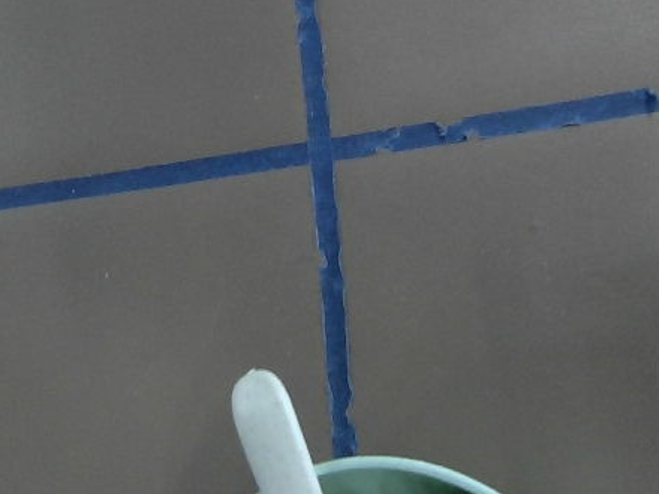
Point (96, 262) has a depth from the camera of 304 mm.
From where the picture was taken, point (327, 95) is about 287 mm away.
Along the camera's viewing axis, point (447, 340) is 265 mm out.
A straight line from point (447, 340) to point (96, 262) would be 154 mm long.
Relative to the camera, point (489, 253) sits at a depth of 265 mm.
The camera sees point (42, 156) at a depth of 316 mm.
